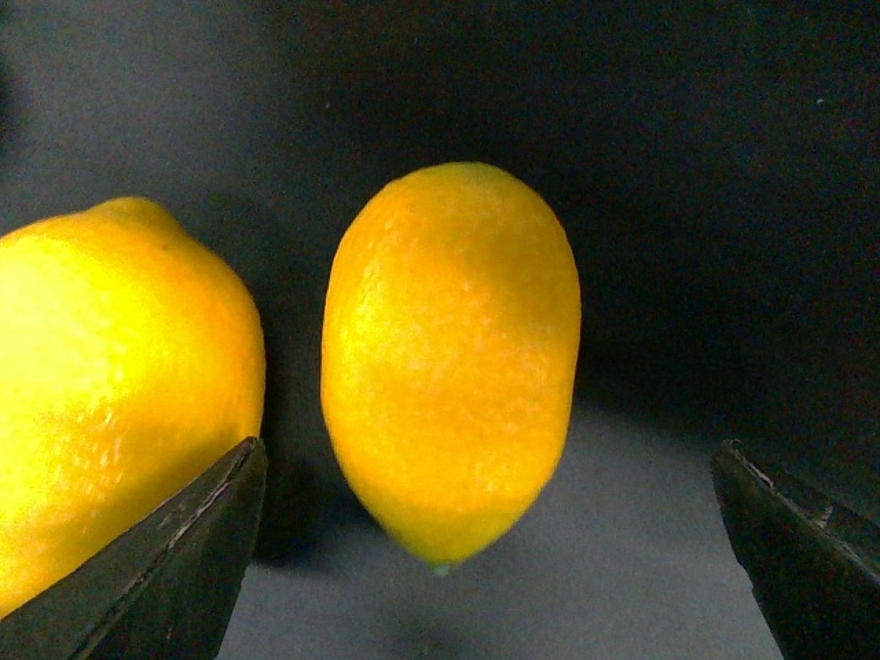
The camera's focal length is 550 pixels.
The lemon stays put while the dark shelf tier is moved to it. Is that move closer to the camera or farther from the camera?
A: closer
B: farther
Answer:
A
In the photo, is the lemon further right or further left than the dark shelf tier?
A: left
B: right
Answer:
A
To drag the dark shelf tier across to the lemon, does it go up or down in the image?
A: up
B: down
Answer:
B
